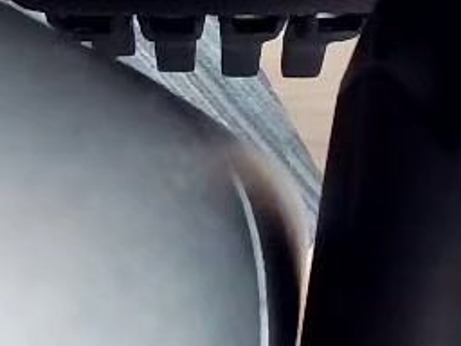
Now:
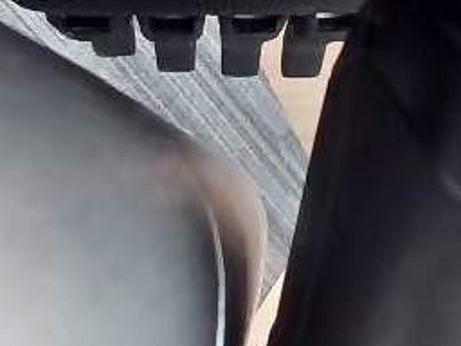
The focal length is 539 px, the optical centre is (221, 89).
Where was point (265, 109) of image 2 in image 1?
[267, 111]
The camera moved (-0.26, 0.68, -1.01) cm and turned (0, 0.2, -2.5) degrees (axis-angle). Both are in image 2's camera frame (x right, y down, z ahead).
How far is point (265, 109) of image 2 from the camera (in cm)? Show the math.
Same point in image 1: (267, 111)
Lens distortion: small
With the camera's turn undone = (267, 111) rotated by (0, -0.2, 2.5) degrees = (264, 113)
Disparity in y = 113 - 109 = 4 px, too small to triangulate
Estimated depth ≈ 73.9 cm
